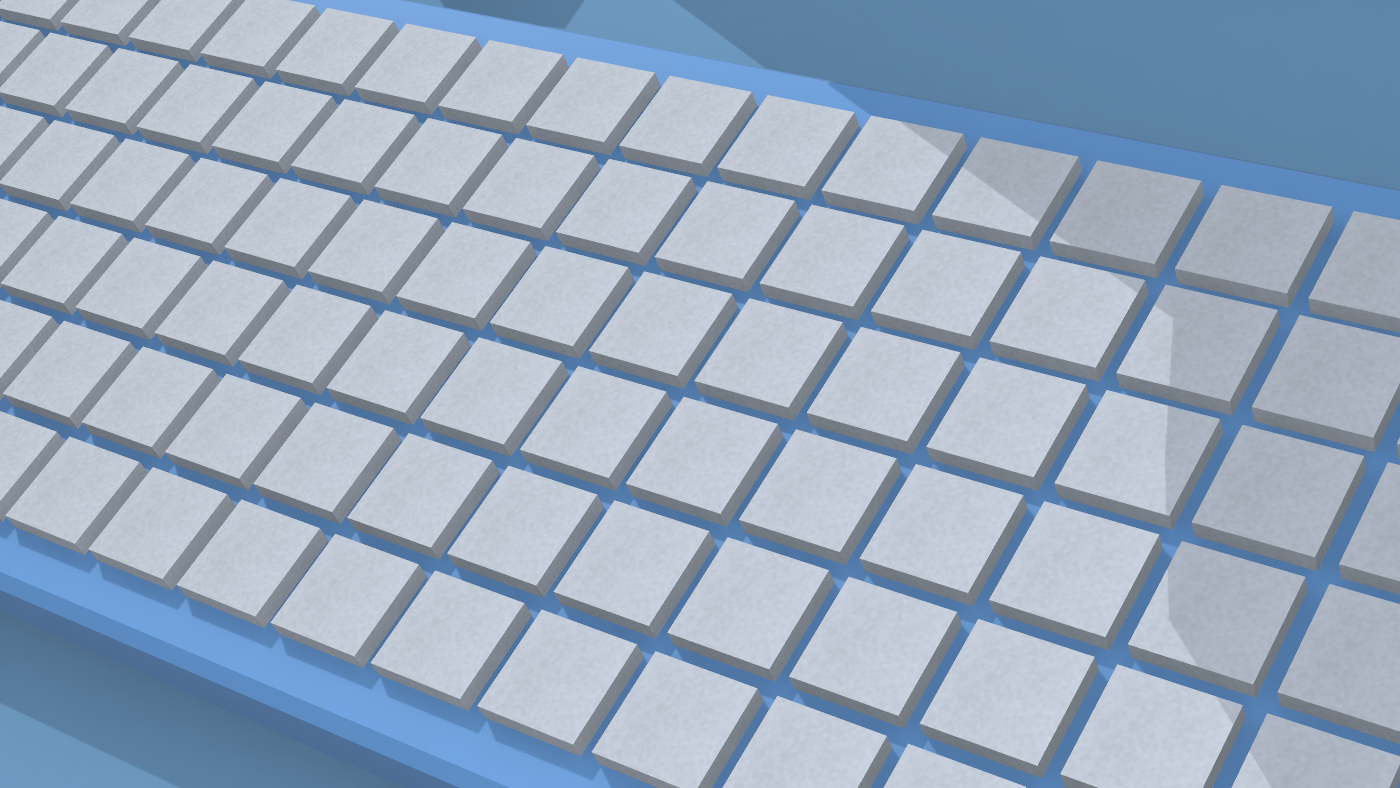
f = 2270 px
Operator: What is the distance between the camera and pixel x=764, y=66? No need to be exact.
Robot: 0.39 m
Operator: Checking: how far is pixel x=140, y=515 from my camera right now? No need to be exact.
Robot: 0.34 m
Operator: If you stretched a string from pixel x=62, y=588 straight to pixel x=899, y=696, how long would it be? No need to be exact.
Robot: 0.13 m
Operator: Need depth of pixel x=899, y=696 from the camera. No need to be exact.
Robot: 0.28 m
Operator: What's the depth of pixel x=1010, y=551 in this frame? No need to be exact.
Robot: 0.29 m
Operator: Depth to pixel x=638, y=352, please. No need to be exact.
Robot: 0.33 m
